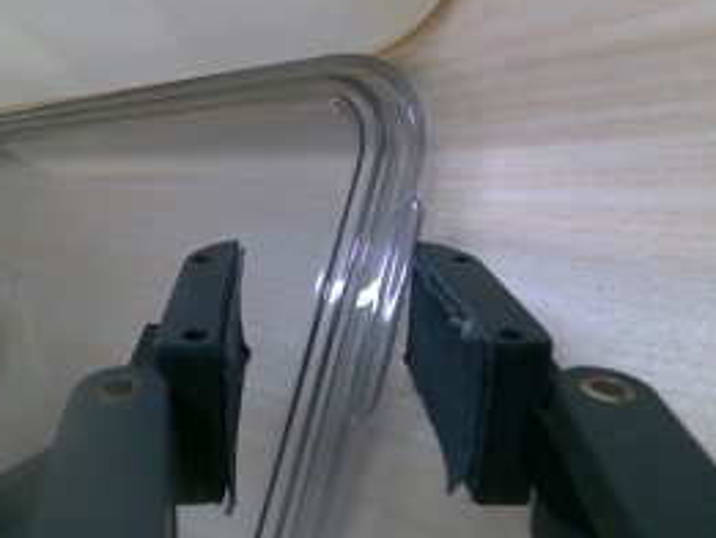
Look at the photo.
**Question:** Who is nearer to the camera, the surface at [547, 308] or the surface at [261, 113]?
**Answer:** the surface at [547, 308]

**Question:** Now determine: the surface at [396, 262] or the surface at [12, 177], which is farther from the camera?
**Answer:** the surface at [12, 177]

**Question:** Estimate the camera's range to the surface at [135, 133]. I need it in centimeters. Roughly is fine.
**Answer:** 18 cm

